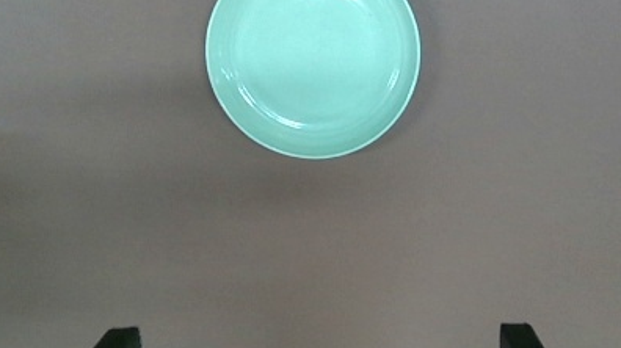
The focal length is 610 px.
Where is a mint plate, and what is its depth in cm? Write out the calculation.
Position in the image: (312, 50)
Opposite edges: (206, 51), (419, 51)
Size in the image = 419 − 206 = 213 px
Real size ≈ 19.8 cm
Distance from the camera = focal length × real size / size in the image = 610 × 19.8 / 213 = 56.7 cm
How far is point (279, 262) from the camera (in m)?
0.630
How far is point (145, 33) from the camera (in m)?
0.585
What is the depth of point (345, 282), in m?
0.633
